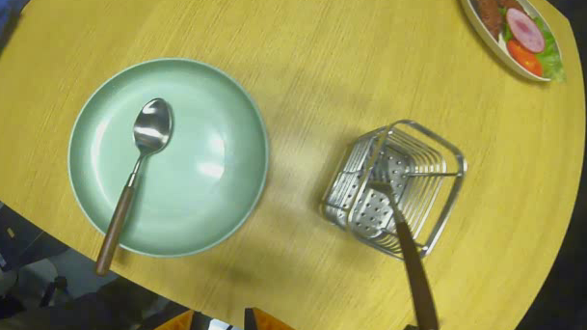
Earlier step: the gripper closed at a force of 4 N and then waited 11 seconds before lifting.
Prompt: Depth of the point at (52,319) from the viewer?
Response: 33.9 centimeters

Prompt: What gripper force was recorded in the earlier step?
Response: 4 N

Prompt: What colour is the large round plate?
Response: Pale green

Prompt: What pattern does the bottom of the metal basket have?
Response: The bottom of the metal basket is perforated with small holes.

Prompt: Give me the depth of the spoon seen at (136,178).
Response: 27.5 centimeters

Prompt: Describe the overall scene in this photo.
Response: A wooden table holds a round plate with a spoon resting on it and a metal wire basket with a fork in it. Part of a dish of food shows at the top right corner. Dark areas are visible beyond the table's edge.

